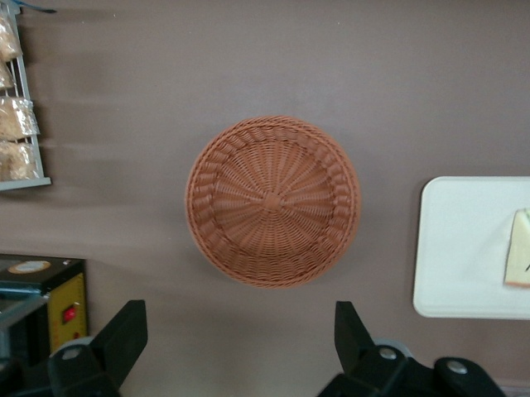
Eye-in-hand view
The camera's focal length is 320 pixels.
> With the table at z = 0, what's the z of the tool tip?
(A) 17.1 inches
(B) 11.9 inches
(A) 17.1 inches
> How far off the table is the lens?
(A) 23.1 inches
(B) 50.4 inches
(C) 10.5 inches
(A) 23.1 inches
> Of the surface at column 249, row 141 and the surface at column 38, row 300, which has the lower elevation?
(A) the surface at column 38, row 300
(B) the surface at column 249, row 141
(B) the surface at column 249, row 141
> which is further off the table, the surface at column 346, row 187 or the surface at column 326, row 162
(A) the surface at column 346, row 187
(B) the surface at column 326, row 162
(A) the surface at column 346, row 187
